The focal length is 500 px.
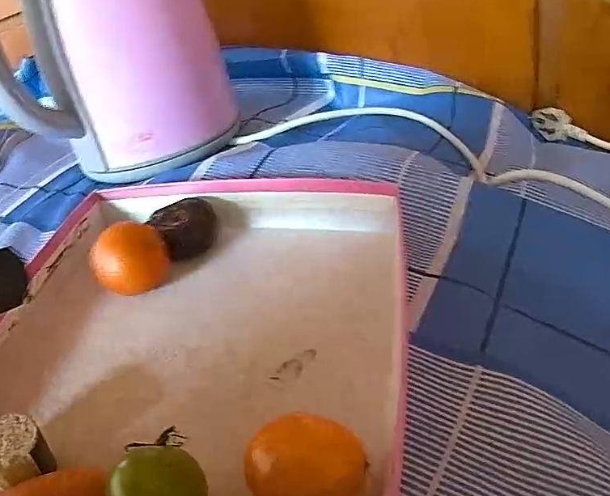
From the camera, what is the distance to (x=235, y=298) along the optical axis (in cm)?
24.0

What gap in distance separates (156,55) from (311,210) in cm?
16.6

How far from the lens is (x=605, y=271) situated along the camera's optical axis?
25.7 cm

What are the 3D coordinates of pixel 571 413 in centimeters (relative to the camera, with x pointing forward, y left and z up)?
(18.7, -11.9, -6.1)

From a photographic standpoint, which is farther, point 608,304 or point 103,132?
point 103,132

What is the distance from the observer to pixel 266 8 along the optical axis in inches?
19.06

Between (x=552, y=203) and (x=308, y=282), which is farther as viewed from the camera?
(x=552, y=203)

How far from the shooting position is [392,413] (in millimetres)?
158

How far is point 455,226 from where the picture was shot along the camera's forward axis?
0.288 meters

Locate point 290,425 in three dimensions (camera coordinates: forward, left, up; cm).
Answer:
(14.8, 0.4, -5.5)

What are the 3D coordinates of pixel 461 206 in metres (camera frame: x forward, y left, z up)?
(0.291, -0.094, 0.029)

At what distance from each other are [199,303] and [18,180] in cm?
31.2

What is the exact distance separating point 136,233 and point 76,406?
0.094 m

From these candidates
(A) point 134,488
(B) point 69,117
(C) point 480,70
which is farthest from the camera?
(C) point 480,70

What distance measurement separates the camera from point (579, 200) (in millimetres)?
301

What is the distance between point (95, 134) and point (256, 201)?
0.504 feet

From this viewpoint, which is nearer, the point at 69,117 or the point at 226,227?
the point at 226,227

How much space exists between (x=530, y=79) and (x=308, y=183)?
284 mm

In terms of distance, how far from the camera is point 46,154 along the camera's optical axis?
0.465m

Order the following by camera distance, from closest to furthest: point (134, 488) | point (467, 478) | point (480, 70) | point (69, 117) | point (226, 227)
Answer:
1. point (134, 488)
2. point (467, 478)
3. point (226, 227)
4. point (69, 117)
5. point (480, 70)

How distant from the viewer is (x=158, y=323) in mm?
229

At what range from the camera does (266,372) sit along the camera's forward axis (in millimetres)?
201

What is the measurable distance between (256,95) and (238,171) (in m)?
0.188
